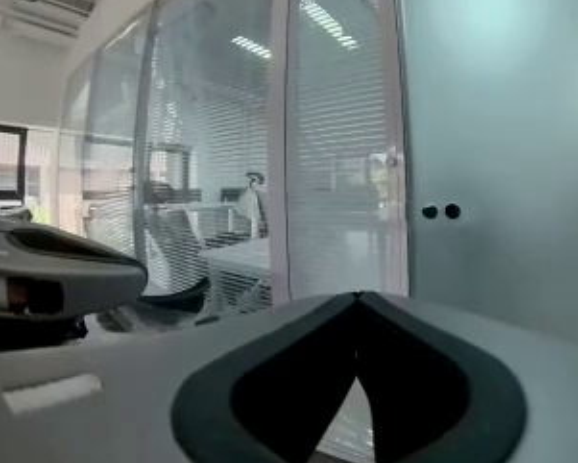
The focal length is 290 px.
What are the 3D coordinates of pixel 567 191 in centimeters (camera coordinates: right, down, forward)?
(61.8, -5.4, 46.4)

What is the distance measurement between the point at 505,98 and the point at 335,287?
2.336ft

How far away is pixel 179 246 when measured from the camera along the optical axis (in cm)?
137.8

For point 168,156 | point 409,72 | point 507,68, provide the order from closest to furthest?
point 507,68, point 409,72, point 168,156

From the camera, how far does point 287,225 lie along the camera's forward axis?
0.96m

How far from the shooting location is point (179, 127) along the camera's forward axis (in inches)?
51.22

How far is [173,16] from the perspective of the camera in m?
1.32

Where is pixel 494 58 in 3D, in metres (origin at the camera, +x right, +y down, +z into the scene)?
(0.492, -0.407, 0.500)

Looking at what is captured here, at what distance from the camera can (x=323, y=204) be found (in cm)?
87.6

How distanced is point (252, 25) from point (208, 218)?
78.6 cm

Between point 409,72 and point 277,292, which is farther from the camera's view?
point 277,292

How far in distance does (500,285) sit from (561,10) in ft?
2.37

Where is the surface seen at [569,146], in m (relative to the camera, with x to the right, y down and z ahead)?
(0.624, -0.156, 0.440)

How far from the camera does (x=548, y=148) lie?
0.47 metres

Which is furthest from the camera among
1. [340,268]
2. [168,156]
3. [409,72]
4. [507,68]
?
[168,156]

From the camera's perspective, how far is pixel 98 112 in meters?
2.00

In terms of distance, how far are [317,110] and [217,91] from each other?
0.51 metres

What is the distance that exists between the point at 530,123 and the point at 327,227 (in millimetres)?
629

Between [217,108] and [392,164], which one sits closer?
[392,164]

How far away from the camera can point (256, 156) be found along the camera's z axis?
101.1 cm

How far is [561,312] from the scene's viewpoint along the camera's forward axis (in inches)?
20.34

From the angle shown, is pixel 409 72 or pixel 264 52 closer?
pixel 409 72

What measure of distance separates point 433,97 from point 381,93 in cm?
14.9
